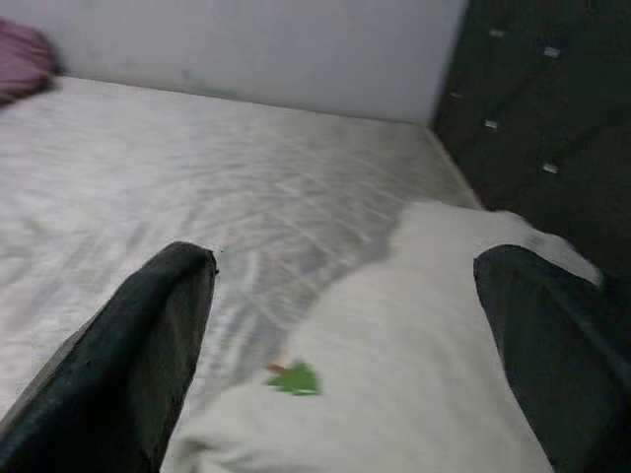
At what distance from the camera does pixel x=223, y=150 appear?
1012 millimetres
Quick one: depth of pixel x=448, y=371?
348 millimetres
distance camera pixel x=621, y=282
553 millimetres
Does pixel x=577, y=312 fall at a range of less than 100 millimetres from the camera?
Yes
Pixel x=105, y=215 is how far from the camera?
730 millimetres
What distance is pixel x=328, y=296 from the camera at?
471 millimetres
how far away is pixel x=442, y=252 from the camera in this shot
498 millimetres
